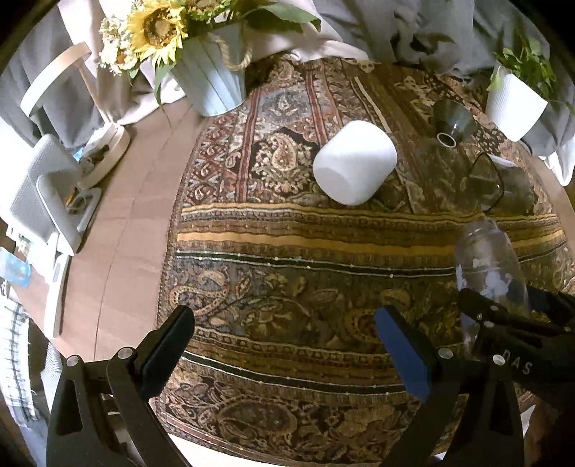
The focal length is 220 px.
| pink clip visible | no |
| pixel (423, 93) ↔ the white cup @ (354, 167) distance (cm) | 35.7 |
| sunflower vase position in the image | (212, 82) |
